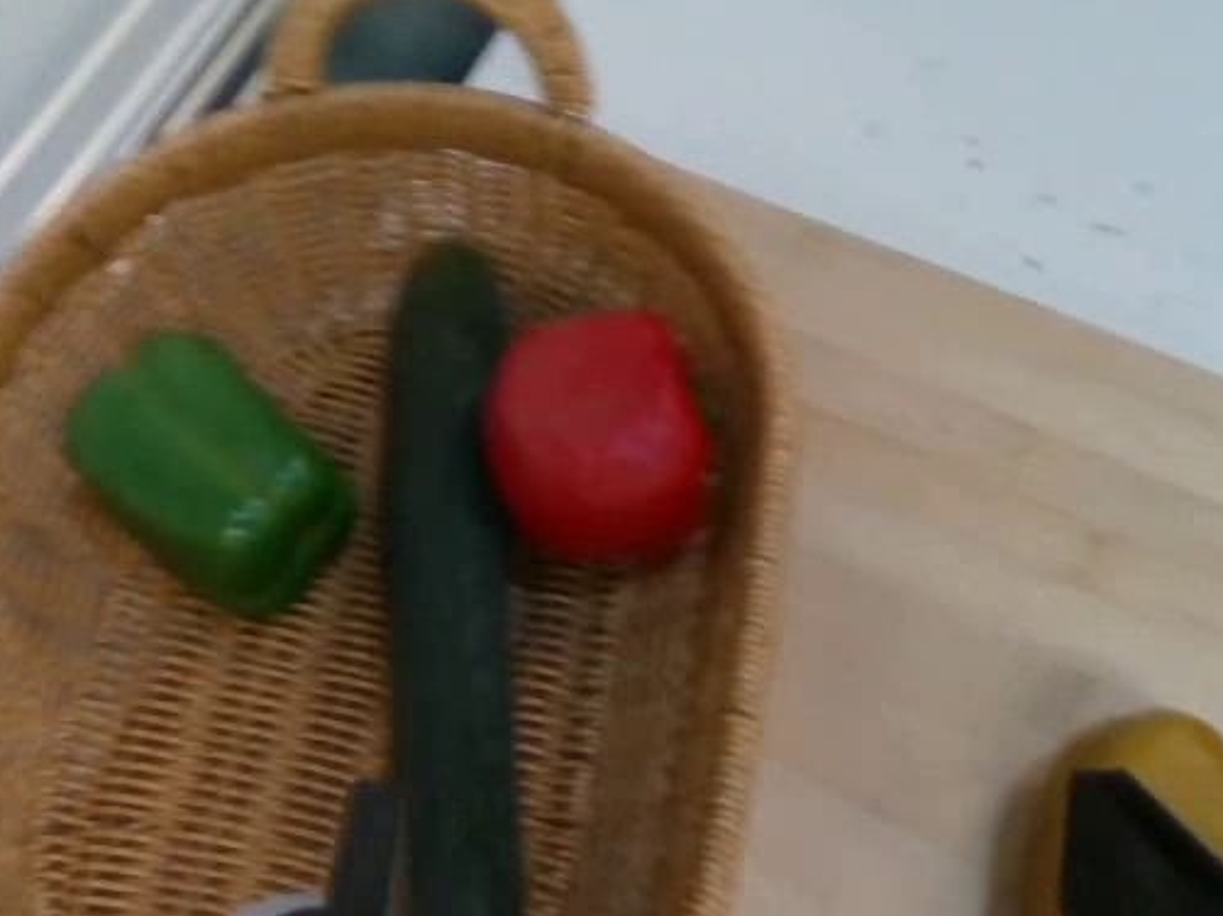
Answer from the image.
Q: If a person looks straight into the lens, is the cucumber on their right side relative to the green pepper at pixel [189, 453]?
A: no
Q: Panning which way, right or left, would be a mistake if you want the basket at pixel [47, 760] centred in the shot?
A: right
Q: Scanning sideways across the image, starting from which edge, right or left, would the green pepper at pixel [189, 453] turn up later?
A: right
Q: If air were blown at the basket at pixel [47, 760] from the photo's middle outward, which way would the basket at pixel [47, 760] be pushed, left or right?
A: left
